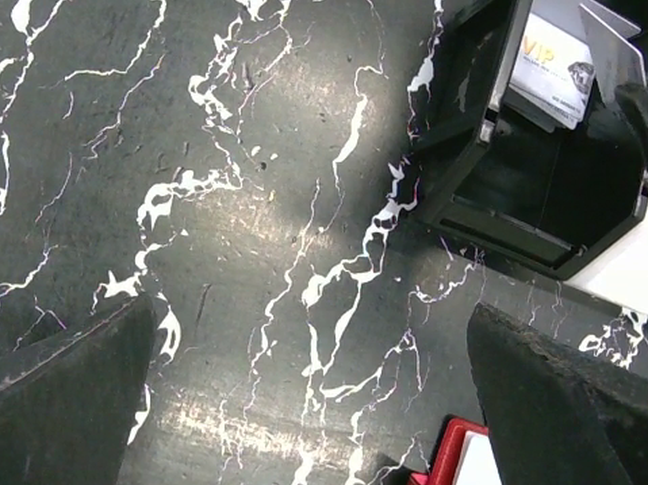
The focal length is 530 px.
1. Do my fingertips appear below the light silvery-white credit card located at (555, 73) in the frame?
Yes.
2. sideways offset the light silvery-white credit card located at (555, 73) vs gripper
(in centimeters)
The TCP must translate sideways to align with the light silvery-white credit card located at (555, 73), by 16.5 cm to the right.
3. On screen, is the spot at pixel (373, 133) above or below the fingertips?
The spot at pixel (373, 133) appears above the fingertips in the image.
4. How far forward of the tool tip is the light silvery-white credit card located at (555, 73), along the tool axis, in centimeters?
Looking down the gripper's axis, the fingertips are behind the light silvery-white credit card located at (555, 73) by 24.4 cm.
